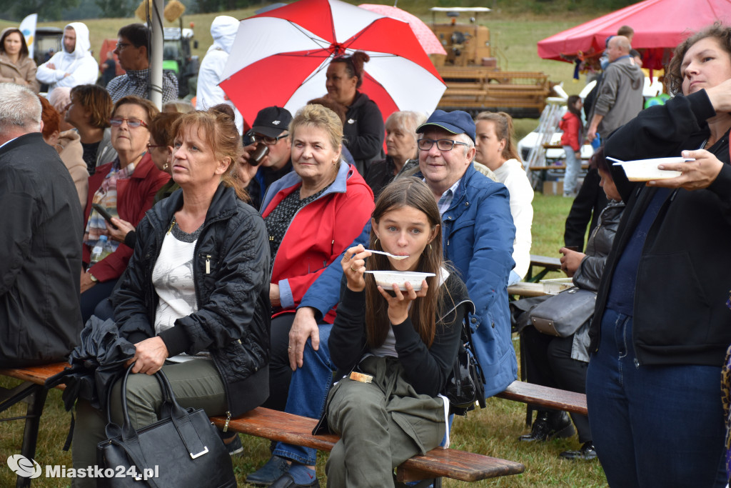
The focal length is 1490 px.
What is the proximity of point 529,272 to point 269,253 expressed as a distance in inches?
311

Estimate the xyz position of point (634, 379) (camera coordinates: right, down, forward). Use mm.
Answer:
(792, 399, 4371)

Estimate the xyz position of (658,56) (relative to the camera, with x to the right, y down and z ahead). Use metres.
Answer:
(5.03, -3.22, 25.52)

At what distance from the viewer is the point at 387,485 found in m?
5.08

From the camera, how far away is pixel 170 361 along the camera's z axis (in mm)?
6570

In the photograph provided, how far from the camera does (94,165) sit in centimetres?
1208

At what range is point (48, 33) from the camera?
43844mm

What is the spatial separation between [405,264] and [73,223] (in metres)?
2.23

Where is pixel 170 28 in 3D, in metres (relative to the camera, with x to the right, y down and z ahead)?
(-5.72, -6.32, 43.75)

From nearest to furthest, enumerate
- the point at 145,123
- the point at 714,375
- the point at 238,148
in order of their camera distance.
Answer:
the point at 714,375 < the point at 238,148 < the point at 145,123

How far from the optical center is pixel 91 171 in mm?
12195

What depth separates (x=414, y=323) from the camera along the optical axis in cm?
547

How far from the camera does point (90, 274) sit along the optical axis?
9234 mm

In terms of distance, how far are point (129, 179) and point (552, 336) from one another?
290cm

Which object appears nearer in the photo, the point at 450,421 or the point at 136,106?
the point at 450,421

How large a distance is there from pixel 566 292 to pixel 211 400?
9.00 ft

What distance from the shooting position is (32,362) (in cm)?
727

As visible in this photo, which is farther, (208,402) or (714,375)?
(208,402)

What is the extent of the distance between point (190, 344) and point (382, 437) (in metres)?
1.24

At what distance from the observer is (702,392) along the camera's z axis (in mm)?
4137

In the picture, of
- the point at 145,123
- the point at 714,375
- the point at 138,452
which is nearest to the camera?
the point at 714,375

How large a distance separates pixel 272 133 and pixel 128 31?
13.2 feet

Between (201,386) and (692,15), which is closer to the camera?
(201,386)
